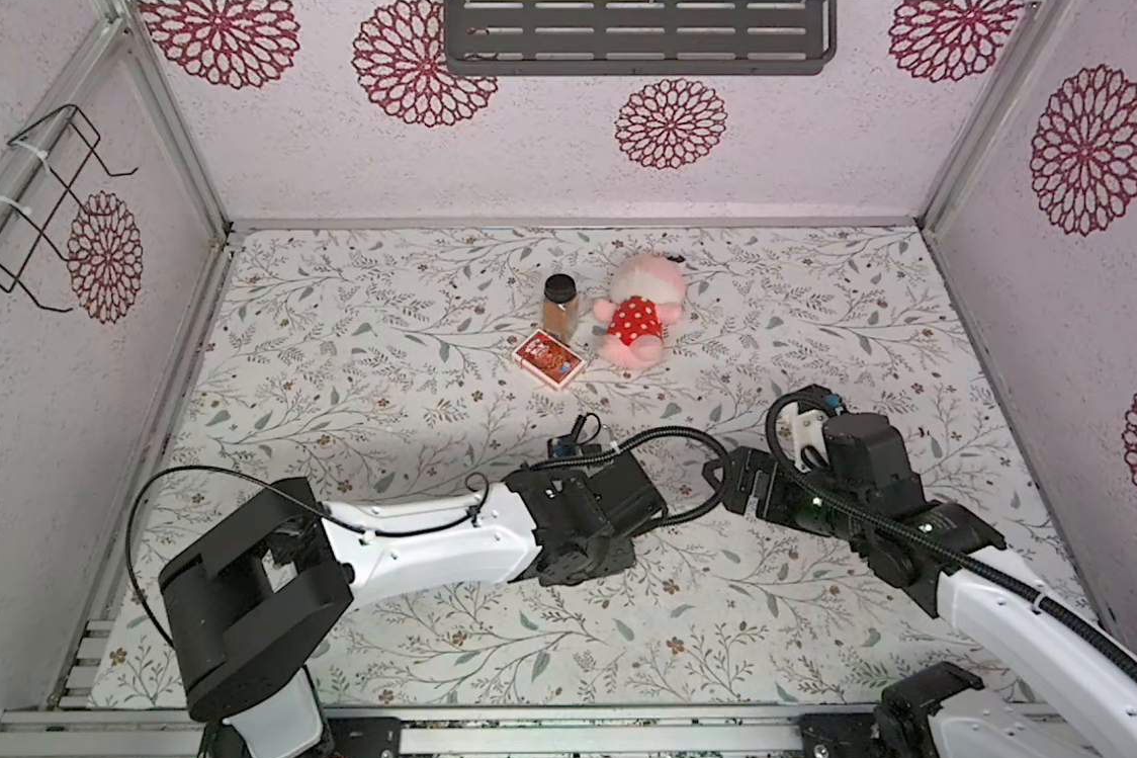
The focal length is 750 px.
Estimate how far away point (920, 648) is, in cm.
82.4
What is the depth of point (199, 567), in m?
0.472
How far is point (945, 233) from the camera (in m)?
1.257
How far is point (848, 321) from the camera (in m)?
1.113
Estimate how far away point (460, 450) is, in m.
0.980
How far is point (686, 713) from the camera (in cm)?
78.4
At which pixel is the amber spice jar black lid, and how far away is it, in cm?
(559, 301), 102.6 cm
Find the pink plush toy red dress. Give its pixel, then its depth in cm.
(647, 292), 106.6 cm
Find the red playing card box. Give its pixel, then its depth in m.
(555, 363), 1.046 m
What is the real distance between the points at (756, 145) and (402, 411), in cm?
67.5
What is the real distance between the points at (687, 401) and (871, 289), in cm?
36.3
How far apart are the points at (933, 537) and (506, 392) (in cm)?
57.0
